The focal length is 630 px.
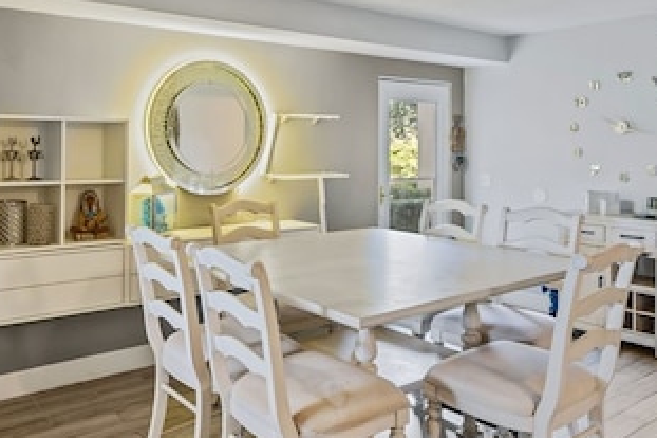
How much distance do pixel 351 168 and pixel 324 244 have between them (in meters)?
1.83

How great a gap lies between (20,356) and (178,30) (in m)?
2.10

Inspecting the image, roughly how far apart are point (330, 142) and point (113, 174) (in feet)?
5.86

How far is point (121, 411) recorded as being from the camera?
11.1ft

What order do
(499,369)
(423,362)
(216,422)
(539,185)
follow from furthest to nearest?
(539,185) > (423,362) > (216,422) > (499,369)

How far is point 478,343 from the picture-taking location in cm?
292

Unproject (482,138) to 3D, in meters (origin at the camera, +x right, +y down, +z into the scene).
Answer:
(1.39, -0.75, 5.67)

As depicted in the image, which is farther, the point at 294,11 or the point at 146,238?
the point at 294,11

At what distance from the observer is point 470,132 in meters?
5.78

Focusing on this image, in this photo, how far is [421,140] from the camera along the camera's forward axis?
5654mm

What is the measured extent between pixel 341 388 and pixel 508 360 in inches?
25.7

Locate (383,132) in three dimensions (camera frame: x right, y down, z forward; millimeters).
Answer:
(463, -752, 5289)

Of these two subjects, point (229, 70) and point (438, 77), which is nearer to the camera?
point (229, 70)

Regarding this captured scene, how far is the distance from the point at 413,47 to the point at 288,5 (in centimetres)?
114

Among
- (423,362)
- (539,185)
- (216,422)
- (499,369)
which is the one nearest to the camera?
(499,369)

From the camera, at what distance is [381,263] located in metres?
2.87

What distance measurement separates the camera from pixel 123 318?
3937mm

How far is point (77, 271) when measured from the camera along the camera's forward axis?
3.40 metres

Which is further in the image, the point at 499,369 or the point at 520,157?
the point at 520,157

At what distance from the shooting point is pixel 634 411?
3417mm

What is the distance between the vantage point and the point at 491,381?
224 centimetres

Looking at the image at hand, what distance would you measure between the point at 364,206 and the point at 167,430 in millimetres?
2569

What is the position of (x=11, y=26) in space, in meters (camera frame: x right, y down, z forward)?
(-1.74, -1.06, 3.30)
